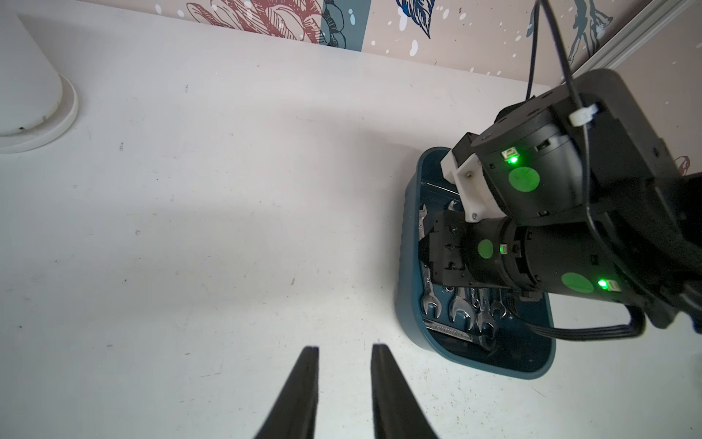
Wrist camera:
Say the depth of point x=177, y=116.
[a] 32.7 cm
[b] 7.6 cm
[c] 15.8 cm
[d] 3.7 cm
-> [a]
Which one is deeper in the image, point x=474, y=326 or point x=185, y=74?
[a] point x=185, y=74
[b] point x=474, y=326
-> [a]
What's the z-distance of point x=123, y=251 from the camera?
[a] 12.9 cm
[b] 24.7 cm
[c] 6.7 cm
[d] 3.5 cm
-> [b]
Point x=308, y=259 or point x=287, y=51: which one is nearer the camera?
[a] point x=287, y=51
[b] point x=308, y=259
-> [b]
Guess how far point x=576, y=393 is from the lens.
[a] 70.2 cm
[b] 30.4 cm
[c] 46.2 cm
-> [b]
